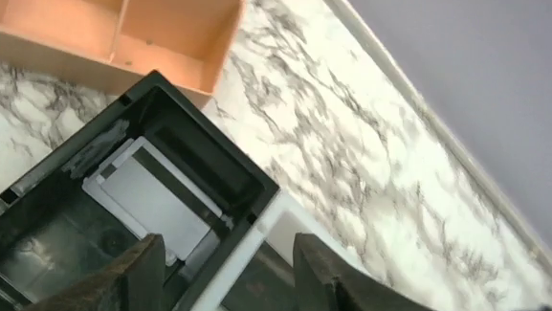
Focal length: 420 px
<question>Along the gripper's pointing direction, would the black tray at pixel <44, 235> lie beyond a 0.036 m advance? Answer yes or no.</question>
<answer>yes</answer>
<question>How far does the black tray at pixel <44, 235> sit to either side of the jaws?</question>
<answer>136 mm left</answer>
